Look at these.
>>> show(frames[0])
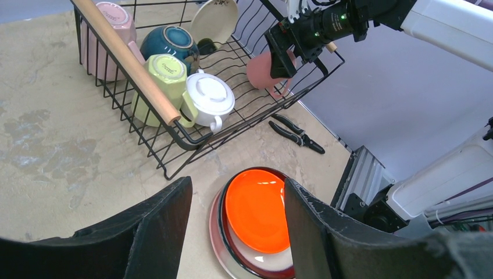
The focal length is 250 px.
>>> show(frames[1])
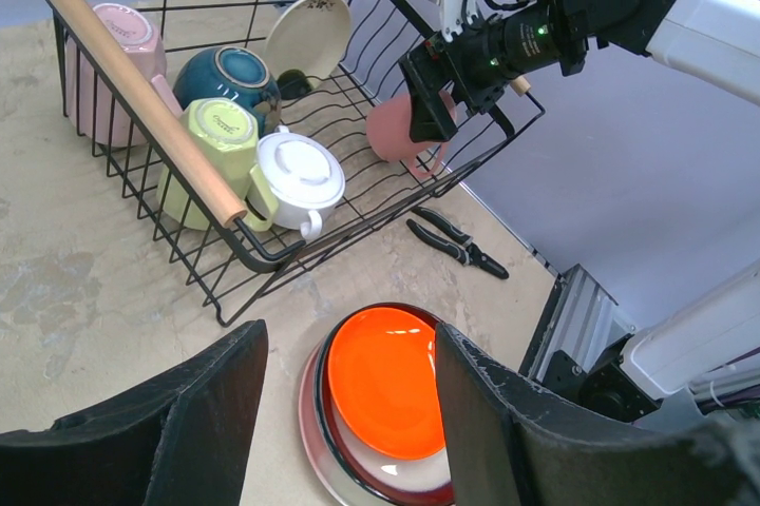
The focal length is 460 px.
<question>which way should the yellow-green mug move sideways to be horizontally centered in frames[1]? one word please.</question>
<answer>Right</answer>
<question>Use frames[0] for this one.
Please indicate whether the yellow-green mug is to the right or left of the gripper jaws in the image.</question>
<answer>Left</answer>
